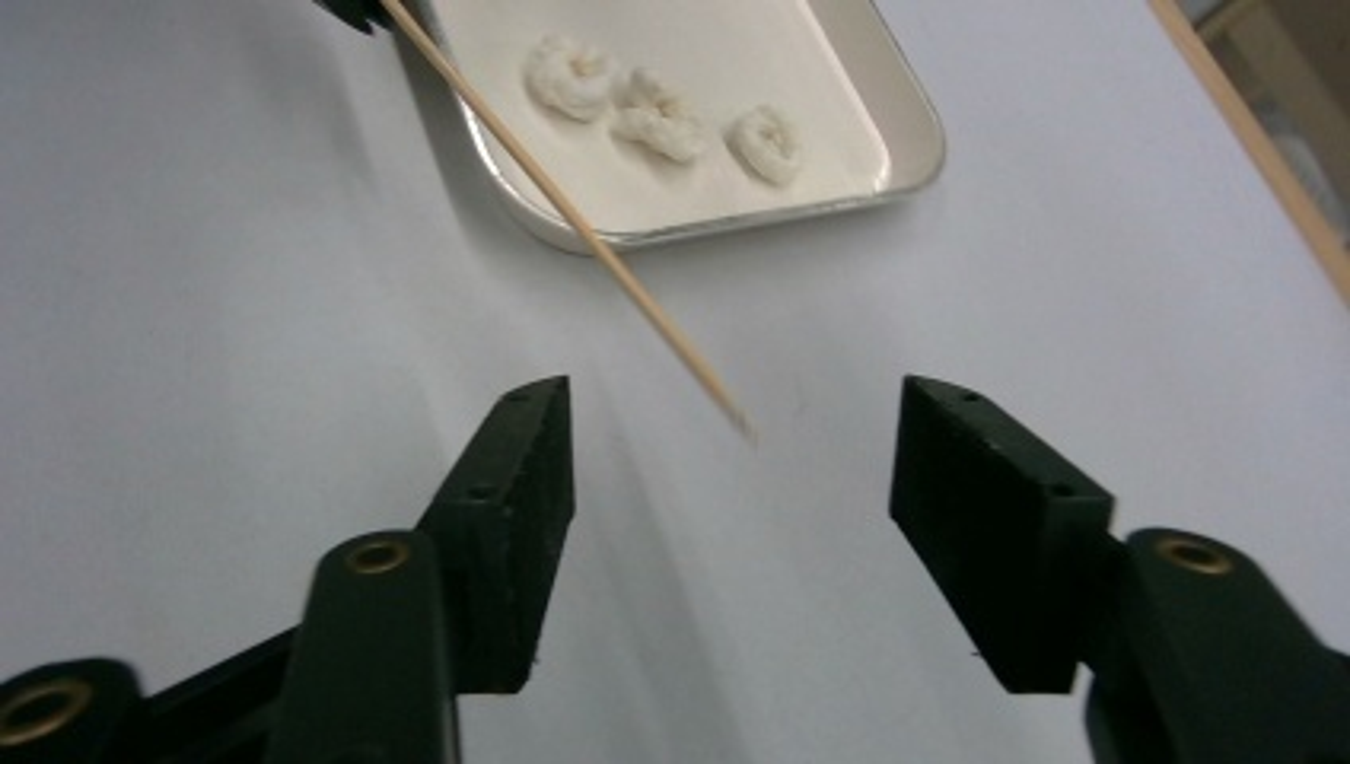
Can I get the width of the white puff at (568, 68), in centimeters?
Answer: 2.4
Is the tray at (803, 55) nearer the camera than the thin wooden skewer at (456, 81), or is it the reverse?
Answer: thin wooden skewer
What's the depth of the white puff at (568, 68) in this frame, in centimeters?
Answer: 18.2
